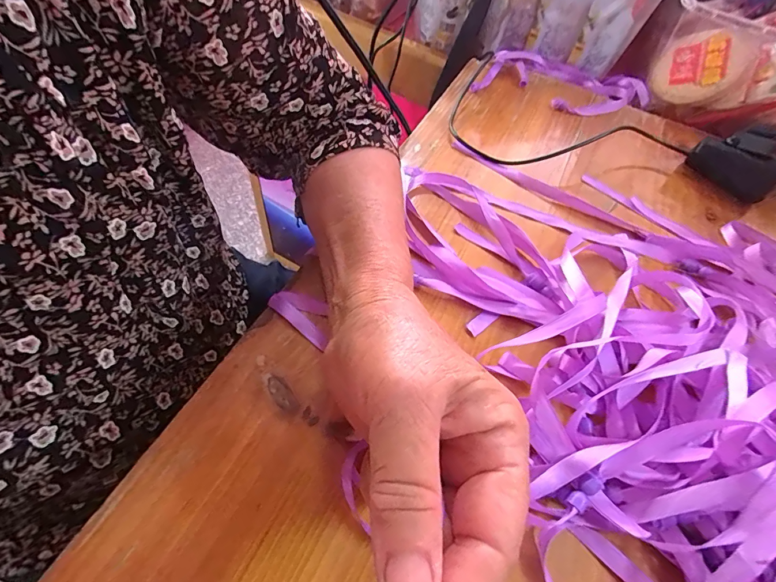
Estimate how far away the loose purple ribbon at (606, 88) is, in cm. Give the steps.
Edge pixels: (490, 68), (647, 104)
Real size ≈ 17.9 cm
Size in pixels = √((647 - 490)² + (104 - 68)²) = 161 px
Focal length ≈ 390 px
Depth = focal length × real size / size in pixels = 390 × 17.9 / 161 = 43.4 cm
